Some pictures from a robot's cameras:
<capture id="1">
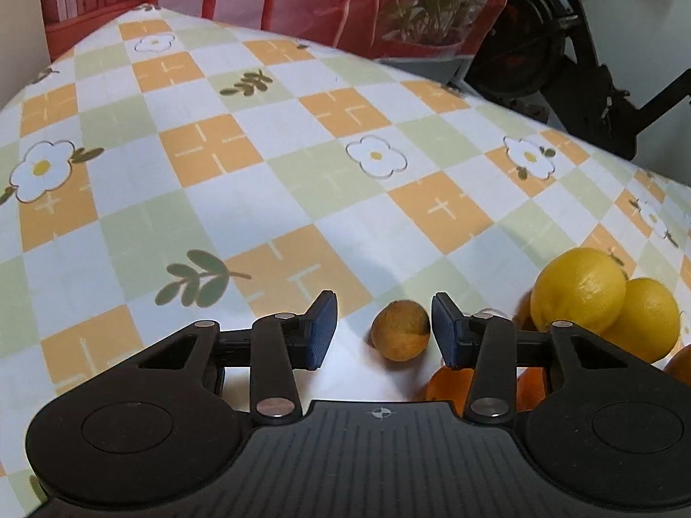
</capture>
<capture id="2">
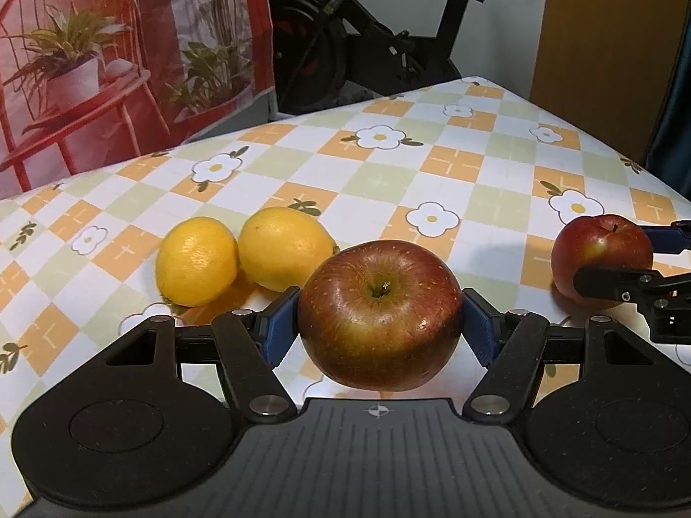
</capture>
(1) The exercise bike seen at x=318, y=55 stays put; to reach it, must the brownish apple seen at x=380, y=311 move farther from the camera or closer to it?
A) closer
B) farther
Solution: B)
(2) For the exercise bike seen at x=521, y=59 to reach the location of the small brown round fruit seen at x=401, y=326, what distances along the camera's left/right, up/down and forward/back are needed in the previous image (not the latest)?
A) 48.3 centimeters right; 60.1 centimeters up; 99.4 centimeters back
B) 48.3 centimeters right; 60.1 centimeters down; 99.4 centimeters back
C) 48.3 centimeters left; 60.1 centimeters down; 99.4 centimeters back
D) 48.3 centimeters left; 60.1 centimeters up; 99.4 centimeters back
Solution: C)
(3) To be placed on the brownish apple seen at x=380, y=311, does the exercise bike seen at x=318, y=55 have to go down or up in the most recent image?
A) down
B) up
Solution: A)
